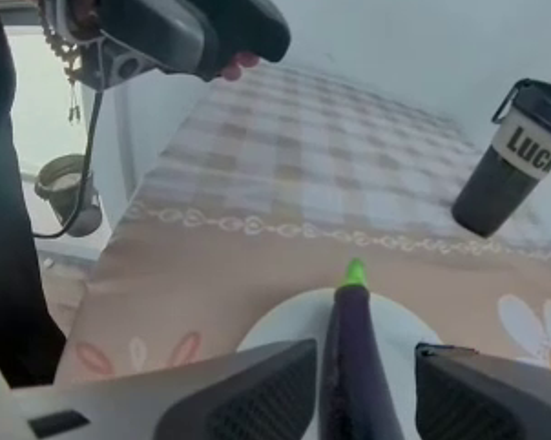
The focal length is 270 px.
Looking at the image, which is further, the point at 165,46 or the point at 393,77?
the point at 393,77

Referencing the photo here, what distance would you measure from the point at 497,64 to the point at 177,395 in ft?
2.807

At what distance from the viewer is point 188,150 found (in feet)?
1.056

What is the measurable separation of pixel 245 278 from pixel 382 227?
15.5 centimetres

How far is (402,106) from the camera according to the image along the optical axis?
656 mm

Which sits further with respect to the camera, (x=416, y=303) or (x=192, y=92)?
(x=192, y=92)

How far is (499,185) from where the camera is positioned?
0.788 ft

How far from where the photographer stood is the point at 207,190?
27.7 centimetres

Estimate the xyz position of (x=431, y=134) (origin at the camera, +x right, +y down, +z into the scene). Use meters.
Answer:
(0.348, -0.202, 0.542)

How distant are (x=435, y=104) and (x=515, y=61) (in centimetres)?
26.6

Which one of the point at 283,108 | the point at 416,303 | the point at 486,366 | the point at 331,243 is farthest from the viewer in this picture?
the point at 283,108

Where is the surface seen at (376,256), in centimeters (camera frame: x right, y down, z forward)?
(9.3, 3.5, 24.5)

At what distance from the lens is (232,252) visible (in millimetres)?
227

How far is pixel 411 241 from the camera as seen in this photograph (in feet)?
0.875

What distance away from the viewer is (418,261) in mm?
246

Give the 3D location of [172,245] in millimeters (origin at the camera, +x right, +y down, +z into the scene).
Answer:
(-81, 20, 222)

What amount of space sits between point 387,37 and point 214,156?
1.938ft

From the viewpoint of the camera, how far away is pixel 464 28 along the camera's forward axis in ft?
1.690

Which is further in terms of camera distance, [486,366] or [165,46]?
[165,46]

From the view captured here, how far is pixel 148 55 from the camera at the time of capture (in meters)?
0.121

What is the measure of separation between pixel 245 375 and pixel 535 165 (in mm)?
317

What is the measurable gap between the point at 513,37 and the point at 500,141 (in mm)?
549

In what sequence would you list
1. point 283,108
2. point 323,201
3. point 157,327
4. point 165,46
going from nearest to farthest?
point 165,46 → point 157,327 → point 323,201 → point 283,108
